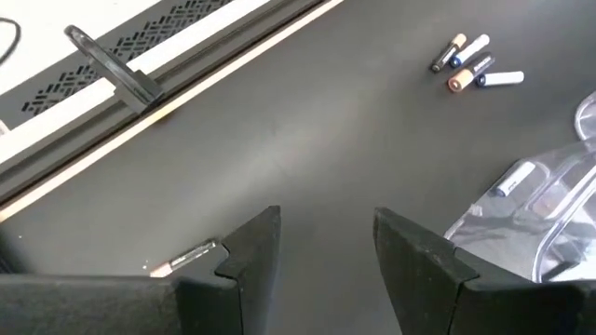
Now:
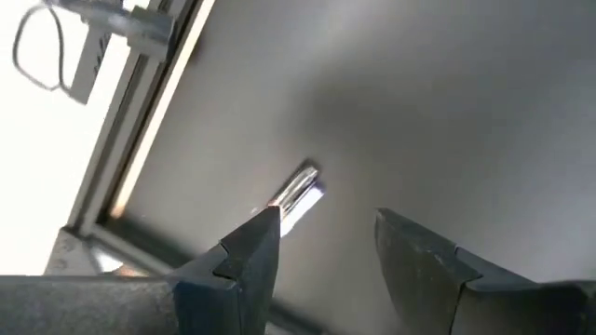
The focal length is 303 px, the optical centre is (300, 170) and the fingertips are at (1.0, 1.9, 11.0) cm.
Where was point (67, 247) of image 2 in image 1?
out of view
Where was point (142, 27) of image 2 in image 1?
[135, 85]
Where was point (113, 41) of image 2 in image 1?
[102, 82]
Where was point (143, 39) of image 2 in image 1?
[131, 93]
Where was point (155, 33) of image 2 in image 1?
[142, 93]
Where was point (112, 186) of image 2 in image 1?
[10, 193]
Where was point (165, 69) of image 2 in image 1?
[131, 119]
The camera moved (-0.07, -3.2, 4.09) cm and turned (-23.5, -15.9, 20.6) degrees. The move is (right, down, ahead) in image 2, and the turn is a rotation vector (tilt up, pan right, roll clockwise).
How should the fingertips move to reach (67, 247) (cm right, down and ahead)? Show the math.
Match in image 1: out of view, so can't triangulate
Depth ≈ 22.2 cm
Right of the camera ≈ -17.4 cm
Down from the camera ≈ 5.7 cm
Offset = (right, down, depth) - fingertips = (-17.4, 5.7, 22.2) - (1.0, 1.9, 11.0) = (-18.4, 3.8, 11.2) cm
Would the fingertips close on that exact spot? no
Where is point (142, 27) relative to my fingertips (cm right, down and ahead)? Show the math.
Match in image 1: (135, 85)
Lens distortion: small
Without the rotation = (135, 85) rotated by (23.5, 15.9, -20.6) degrees = (171, 7)
Shift in x = 171 - 142 = 29 px
Pixels from centre = 171 - 300 = -129 px
Depth = (focal length * move right - pixels from centre * move ahead) / shift = (303 * (-0.07) - (-129) * 4.09) / 29 = (-21.21 - (-527.61)) / 29 = 506.4 / 29 = 17.5 cm
Right of the camera ≈ -9.2 cm
Down from the camera ≈ -8.4 cm
Offset = (right, down, depth) - fingertips = (-9.2, -8.4, 17.5) - (1.0, 1.9, 11.0) = (-10.2, -10.3, 6.5) cm
Would the fingertips close on that exact spot? no
